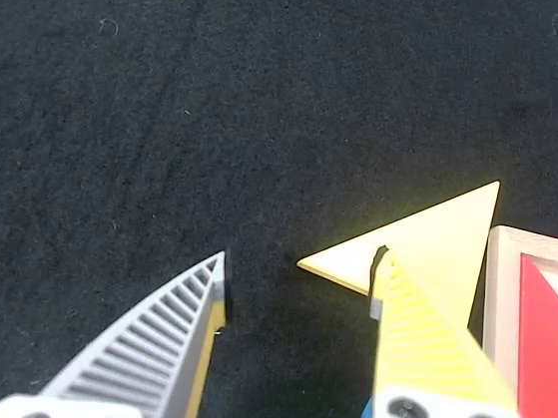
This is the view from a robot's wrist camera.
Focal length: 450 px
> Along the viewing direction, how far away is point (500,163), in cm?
20.0 cm.
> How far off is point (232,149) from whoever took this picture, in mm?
181 mm.
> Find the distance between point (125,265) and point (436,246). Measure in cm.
11.5 cm.
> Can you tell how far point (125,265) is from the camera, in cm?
16.3 cm.
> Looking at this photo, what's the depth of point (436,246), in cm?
17.2 cm.
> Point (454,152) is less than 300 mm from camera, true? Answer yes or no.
Yes.
